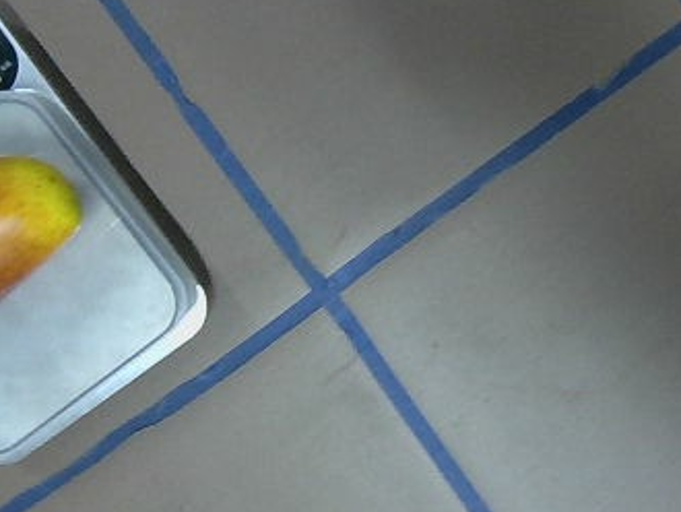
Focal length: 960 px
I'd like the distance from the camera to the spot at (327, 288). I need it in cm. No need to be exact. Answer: 51
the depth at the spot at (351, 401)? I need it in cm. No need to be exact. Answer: 52
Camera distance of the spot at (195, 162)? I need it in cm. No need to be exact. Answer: 51
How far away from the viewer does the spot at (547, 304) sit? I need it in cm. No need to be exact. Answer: 50
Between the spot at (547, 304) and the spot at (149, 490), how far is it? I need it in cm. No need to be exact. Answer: 24
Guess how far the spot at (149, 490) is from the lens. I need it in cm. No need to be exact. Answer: 54
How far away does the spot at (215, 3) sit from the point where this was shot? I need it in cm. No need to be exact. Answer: 50
